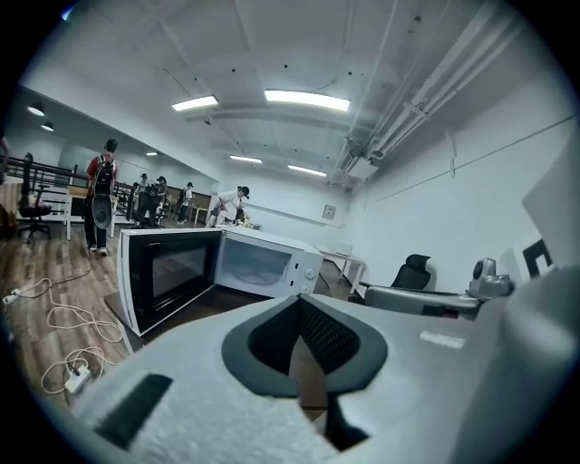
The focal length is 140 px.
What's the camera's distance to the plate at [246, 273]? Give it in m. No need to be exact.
Looks like 0.57 m.

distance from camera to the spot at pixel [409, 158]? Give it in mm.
Roughly 1914 mm from the viewpoint.

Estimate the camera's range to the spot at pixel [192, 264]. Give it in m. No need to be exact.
Close to 0.37 m.

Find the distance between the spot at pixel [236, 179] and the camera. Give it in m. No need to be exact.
5.43 m, roughly.

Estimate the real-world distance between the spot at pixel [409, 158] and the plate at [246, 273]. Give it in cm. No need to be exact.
About 312 cm apart.

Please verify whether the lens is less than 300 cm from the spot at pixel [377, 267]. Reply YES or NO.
YES

